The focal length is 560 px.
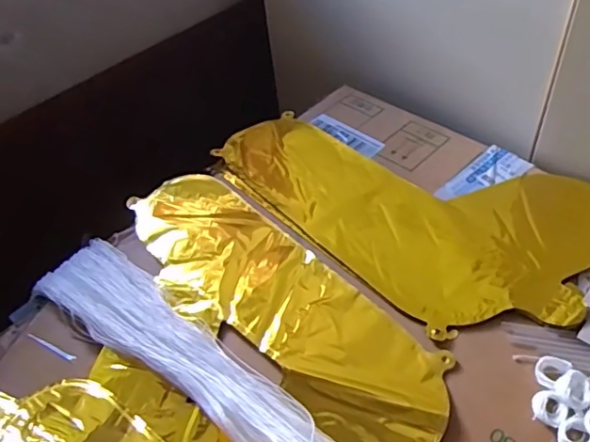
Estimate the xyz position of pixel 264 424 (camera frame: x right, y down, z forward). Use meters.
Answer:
(-0.021, 0.143, 0.393)

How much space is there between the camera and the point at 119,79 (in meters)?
0.949

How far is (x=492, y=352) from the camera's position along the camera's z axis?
1.498 feet

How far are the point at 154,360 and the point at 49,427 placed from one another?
0.100 metres

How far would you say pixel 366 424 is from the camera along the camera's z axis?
419 mm

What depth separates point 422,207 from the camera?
574 mm

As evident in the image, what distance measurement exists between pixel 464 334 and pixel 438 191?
0.175 metres

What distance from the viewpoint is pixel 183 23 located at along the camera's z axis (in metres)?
1.058

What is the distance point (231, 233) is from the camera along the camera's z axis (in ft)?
1.816

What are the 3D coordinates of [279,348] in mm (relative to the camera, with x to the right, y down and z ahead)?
(-13, 106, 465)

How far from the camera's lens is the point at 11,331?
522 millimetres

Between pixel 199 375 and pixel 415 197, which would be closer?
pixel 199 375

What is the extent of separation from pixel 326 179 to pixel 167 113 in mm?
533

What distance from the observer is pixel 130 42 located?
3.288ft

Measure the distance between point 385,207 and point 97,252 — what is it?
293mm

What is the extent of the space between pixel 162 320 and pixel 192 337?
1.33 inches

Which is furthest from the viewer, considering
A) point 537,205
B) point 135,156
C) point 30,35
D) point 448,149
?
point 135,156

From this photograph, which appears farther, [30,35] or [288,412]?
[30,35]

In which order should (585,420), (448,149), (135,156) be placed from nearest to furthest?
(585,420)
(448,149)
(135,156)

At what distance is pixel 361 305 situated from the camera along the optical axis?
0.490 metres

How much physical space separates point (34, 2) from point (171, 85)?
0.895 feet

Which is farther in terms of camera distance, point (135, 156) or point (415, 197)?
point (135, 156)

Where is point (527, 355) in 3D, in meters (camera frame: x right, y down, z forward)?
(0.186, 0.108, 0.451)
